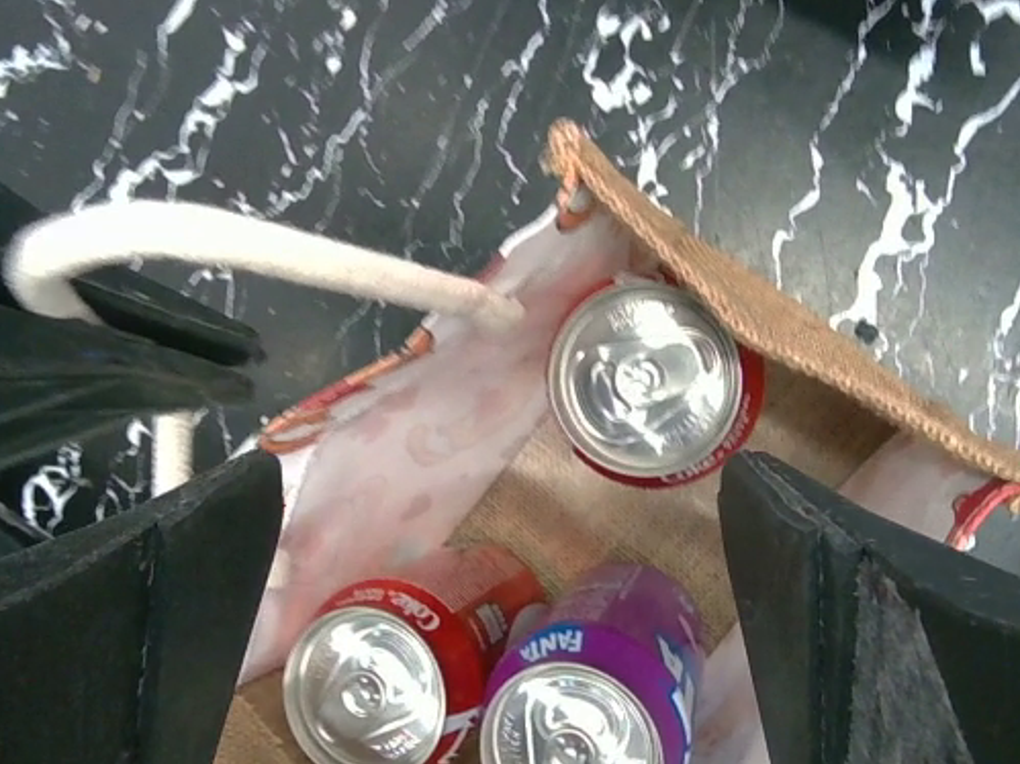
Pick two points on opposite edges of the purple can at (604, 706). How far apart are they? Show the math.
Real size ≈ 6.0 cm
Endpoints: (487, 692), (691, 718)
Size in the image = √((691 - 487)² + (718 - 692)²) = 206 px
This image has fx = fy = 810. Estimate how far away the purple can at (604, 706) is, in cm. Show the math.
Depth = focal length · real size / size in the image = 810 · 6.0 / 206 = 23.6 cm
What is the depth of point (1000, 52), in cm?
30.3
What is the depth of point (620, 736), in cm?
22.6
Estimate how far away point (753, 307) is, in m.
0.21
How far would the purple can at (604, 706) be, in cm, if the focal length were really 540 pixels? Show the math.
Depth = focal length · real size / size in the image = 540 · 6.0 / 206 = 15.7 cm
